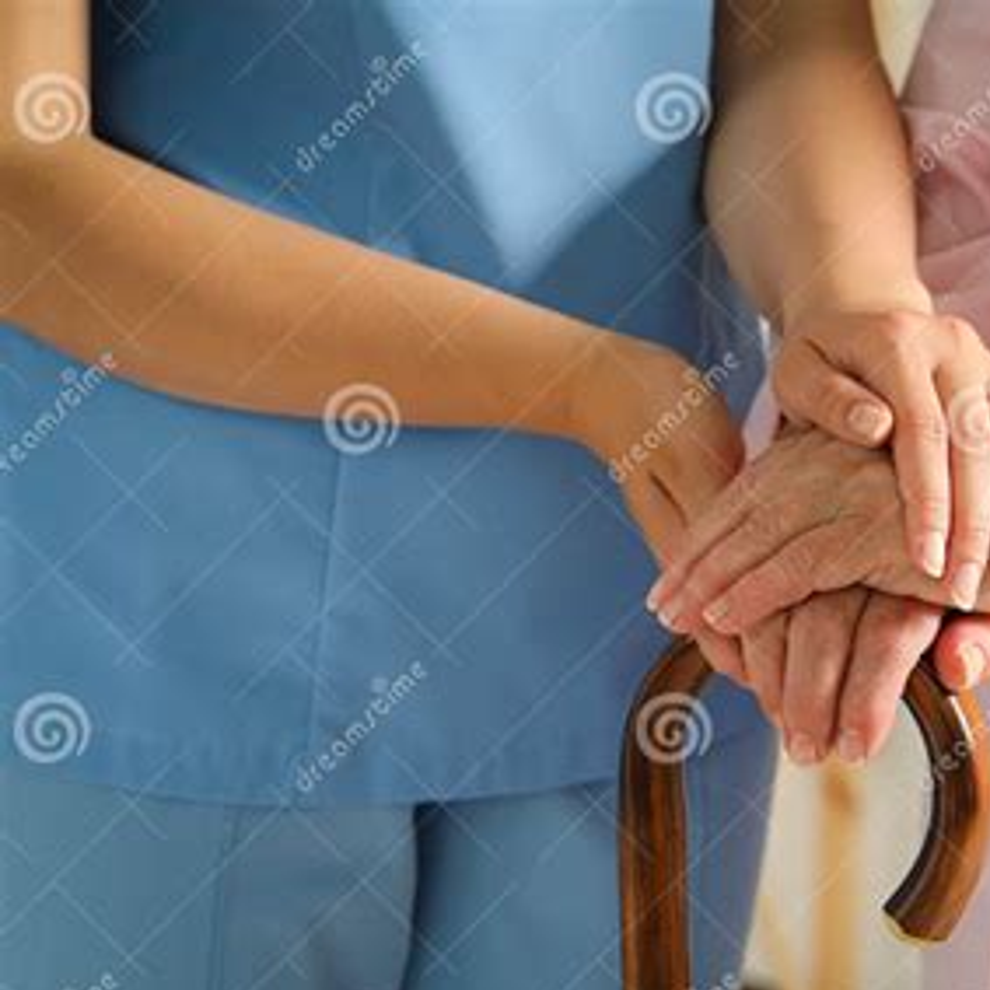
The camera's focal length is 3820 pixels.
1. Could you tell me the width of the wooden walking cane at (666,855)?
The breadth of the wooden walking cane at (666,855) is about 0.13 m.
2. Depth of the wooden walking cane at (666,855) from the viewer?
The wooden walking cane at (666,855) lies at roughly 1.29 m from the camera.
